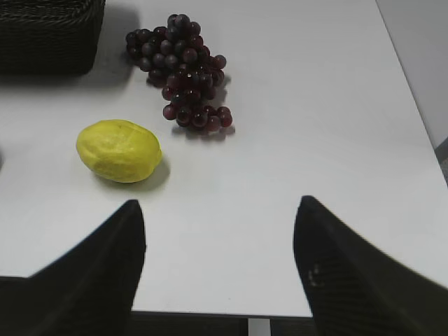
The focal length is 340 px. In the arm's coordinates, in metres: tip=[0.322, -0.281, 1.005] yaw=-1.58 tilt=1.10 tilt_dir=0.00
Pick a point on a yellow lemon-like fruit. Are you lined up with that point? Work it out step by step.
Yellow lemon-like fruit: at (120, 150)
Spot straight below the gripper: below the picture
Error right in the picture ≈ -0.102 m
Error up in the picture ≈ 0.167 m
Picture right, in the arm's axes = (cos(yaw), sin(yaw)) = (cos(-1.58), sin(-1.58)) = (-0.009, -1.000)
Picture up, in the arm's axes = (-sin(yaw), cos(yaw)) = (1.000, -0.009)
Move = error right * picture right + error up * picture up = -0.102 * (-0.009, -1.000) + 0.167 * (1.000, -0.009) = (0.168, 0.100) m
New position = tip + move = (0.322, -0.281) + (0.168, 0.100) = (0.490, -0.181) m
Distance to move = sqrt(0.168^2 + 0.100^2) = 0.196 m
Lined up (within 0.02 m)? 0.196 >= 0.02, so no
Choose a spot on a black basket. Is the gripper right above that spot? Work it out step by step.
Black basket: at (49, 36)
Spot straight below the gripper: below the picture
Error right in the picture ≈ -0.202 m
Error up in the picture ≈ 0.318 m
Picture right, in the arm's axes = (cos(yaw), sin(yaw)) = (cos(-1.58), sin(-1.58)) = (-0.009, -1.000)
Picture up, in the arm's axes = (-sin(yaw), cos(yaw)) = (1.000, -0.009)
Move = error right * picture right + error up * picture up = -0.202 * (-0.009, -1.000) + 0.318 * (1.000, -0.009) = (0.320, 0.199) m
New position = tip + move = (0.322, -0.281) + (0.320, 0.199) = (0.642, -0.082) m
Distance to move = sqrt(0.320^2 + 0.199^2) = 0.377 m
Lined up (within 0.02 m)? 0.377 >= 0.02, so no
